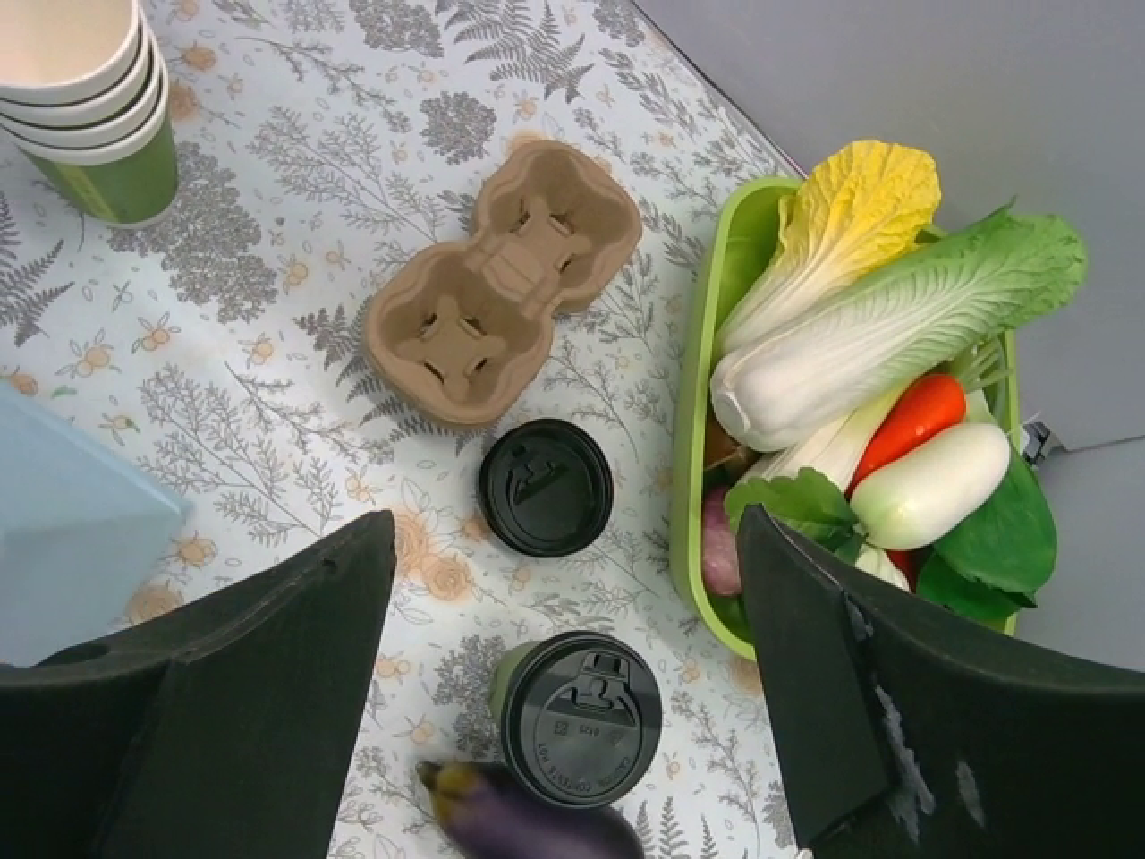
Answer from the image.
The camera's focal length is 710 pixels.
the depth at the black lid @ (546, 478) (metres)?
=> Estimated at 0.479 metres.
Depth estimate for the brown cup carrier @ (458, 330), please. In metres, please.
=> The depth is 0.480 metres.
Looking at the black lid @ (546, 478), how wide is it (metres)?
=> About 0.095 metres across.
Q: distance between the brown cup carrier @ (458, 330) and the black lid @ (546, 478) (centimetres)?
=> Roughly 11.8 centimetres.
